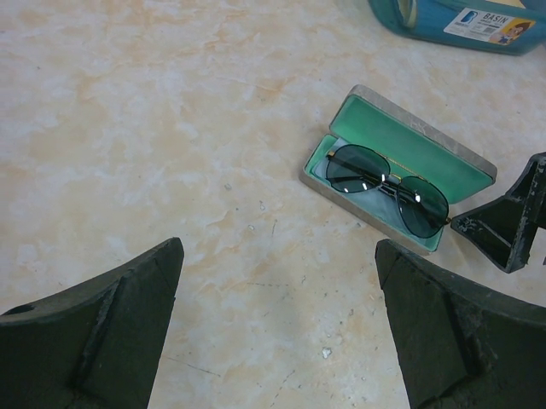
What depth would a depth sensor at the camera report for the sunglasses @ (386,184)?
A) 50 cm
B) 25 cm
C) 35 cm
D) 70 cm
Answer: C
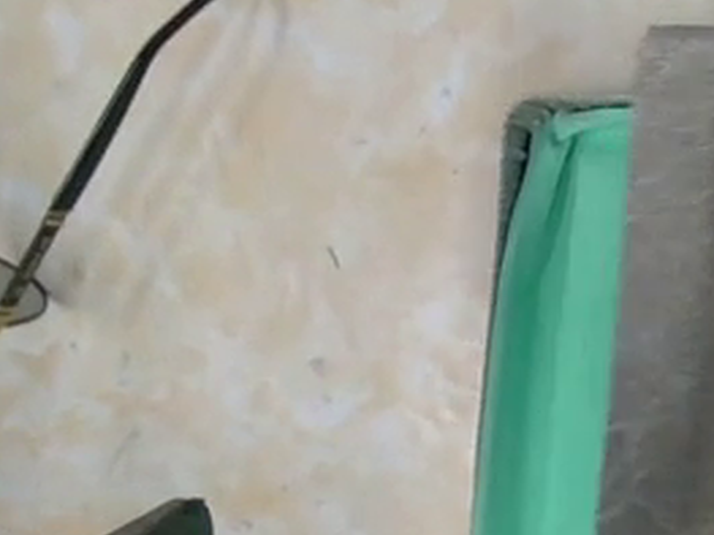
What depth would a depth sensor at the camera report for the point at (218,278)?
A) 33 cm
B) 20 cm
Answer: A
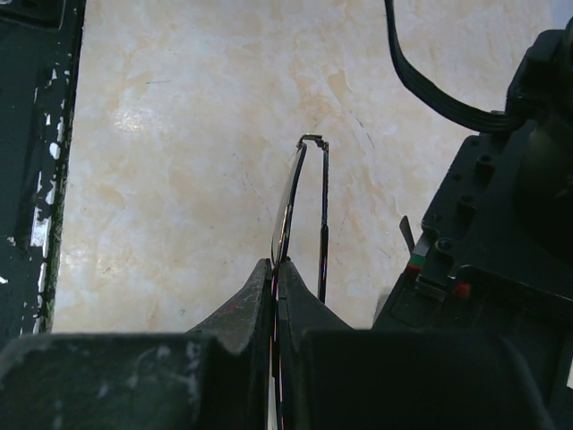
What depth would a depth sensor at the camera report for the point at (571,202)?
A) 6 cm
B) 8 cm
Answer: B
